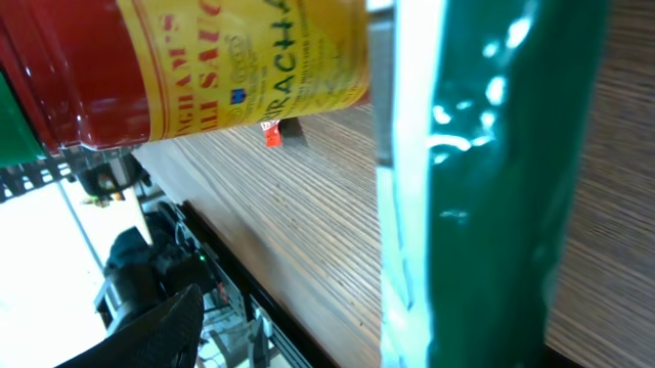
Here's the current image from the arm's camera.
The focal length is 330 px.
Query: In end-effector terms, how much left/right and up/down until the tool tip points at the green cap? Tell me briefly.
Result: Move 6.5 cm left and 4.8 cm up.
